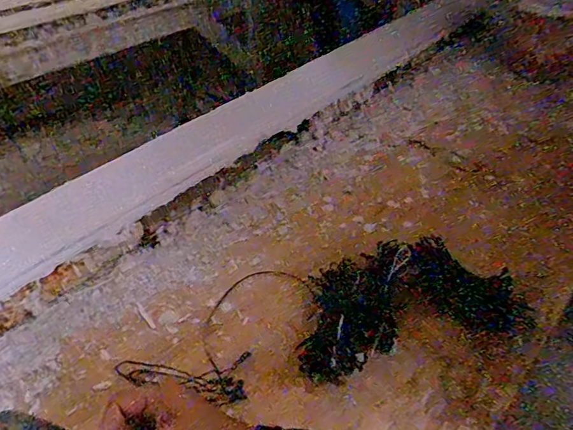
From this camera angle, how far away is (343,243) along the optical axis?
24.37 inches

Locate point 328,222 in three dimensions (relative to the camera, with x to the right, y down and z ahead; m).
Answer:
(0.060, 0.011, 0.659)

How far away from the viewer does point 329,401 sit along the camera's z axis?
451mm

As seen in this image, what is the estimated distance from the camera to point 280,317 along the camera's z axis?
1.736 feet

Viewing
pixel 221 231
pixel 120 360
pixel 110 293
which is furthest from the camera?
pixel 221 231

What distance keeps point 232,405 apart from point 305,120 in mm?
498

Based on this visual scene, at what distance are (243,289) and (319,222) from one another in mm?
157

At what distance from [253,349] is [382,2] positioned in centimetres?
42.2

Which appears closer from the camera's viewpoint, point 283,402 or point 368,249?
point 283,402

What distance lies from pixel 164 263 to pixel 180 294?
5.8cm

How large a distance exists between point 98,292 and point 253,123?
380mm

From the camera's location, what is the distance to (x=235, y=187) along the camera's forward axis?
0.70 metres

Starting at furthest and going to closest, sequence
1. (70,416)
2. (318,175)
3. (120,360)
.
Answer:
1. (318,175)
2. (120,360)
3. (70,416)

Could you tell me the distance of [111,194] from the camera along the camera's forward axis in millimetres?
723

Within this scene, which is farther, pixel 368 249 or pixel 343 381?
pixel 368 249

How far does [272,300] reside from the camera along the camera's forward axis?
0.55 meters

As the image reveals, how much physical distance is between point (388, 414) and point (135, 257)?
0.36 meters

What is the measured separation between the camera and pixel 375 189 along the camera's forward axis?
70.7cm

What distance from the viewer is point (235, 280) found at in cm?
58.6

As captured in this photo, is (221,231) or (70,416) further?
(221,231)

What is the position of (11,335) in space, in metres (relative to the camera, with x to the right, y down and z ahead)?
(-0.306, 0.134, 0.514)

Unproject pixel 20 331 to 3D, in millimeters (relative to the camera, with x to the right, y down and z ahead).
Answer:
(-299, 131, 519)

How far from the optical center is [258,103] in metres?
0.79
